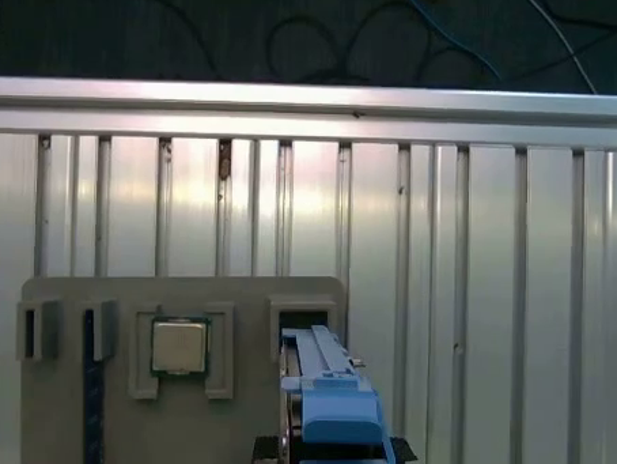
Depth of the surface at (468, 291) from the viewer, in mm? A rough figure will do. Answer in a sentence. The distance from the camera to the surface at (468, 291) is 363 millimetres.
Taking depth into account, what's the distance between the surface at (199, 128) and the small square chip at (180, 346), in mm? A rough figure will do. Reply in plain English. Straight-line distance, the surface at (199, 128) to the small square chip at (180, 346): 143 millimetres.
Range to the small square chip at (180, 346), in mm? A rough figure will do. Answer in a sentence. Along the camera's viewing axis, the small square chip at (180, 346) is 329 millimetres out.
